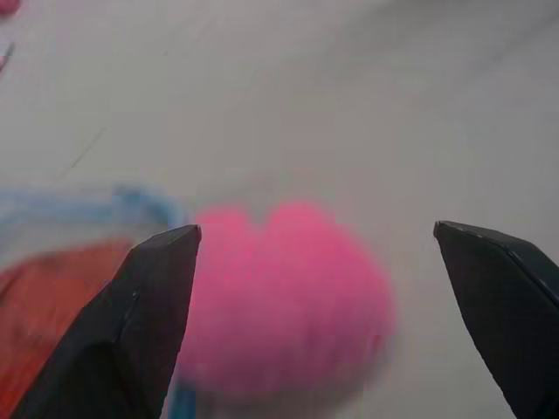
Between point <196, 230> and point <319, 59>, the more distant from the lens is point <319, 59>.
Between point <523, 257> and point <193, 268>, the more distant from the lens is point <193, 268>.
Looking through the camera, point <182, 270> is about eighty-six millimetres away.
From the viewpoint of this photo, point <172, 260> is seventy-nine millimetres away.
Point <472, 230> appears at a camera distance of eighty-five millimetres.
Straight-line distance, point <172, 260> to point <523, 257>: seventy-four millimetres.
